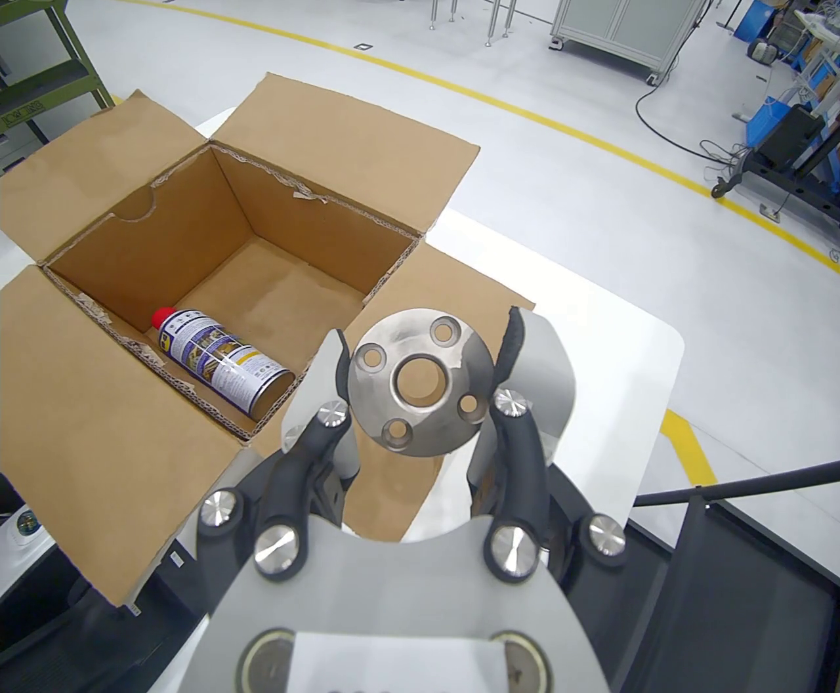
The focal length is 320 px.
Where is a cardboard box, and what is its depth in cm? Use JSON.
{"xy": [287, 227], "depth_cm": 41.8}
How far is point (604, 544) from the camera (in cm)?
6.7
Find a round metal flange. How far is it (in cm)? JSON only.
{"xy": [436, 426], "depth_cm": 11.9}
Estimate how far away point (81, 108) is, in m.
1.287
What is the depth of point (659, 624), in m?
0.438
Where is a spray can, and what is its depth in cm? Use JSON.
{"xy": [252, 381], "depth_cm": 32.5}
